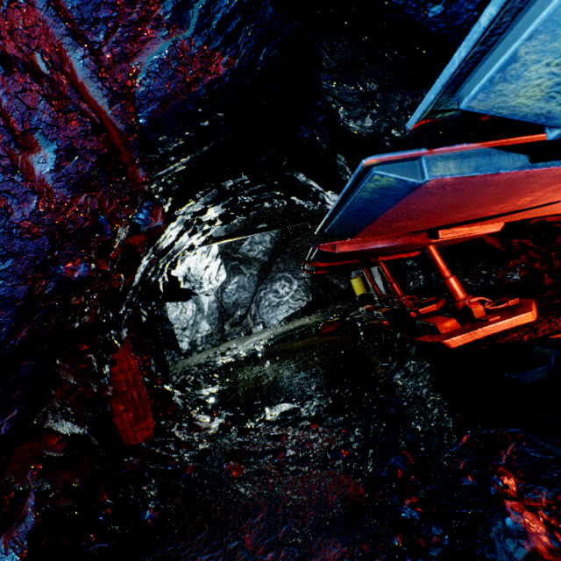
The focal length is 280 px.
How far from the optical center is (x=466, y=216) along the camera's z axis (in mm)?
2762

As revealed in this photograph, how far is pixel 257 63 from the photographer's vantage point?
1.69 metres

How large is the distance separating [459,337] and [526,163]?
339 cm

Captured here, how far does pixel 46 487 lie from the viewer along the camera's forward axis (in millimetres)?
2492

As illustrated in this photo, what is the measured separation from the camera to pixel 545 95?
2.30ft

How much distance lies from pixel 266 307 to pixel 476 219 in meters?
14.0

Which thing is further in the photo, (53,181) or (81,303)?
(81,303)

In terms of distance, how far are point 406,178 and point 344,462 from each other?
2.68 m

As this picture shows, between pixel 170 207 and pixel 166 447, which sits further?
pixel 166 447

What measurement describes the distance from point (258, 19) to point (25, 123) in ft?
4.10

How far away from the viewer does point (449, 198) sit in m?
2.10

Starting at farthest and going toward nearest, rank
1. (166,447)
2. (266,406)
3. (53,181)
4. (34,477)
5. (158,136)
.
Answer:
(266,406) → (166,447) → (34,477) → (158,136) → (53,181)

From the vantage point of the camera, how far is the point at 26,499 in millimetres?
2303

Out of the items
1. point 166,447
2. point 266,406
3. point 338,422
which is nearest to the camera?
point 338,422

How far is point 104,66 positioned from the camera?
1.28m

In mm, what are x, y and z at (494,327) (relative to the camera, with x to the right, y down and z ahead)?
(3340, 731, 4371)

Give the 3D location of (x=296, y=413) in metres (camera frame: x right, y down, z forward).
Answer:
(0.26, 2.09, 4.42)

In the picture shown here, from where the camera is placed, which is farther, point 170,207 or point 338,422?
point 338,422

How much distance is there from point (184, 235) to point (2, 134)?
3234mm

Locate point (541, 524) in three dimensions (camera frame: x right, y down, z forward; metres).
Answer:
(1.43, 1.34, 1.54)

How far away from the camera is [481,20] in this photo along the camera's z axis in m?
0.56

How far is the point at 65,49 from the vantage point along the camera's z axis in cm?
116

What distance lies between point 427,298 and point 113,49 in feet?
27.8
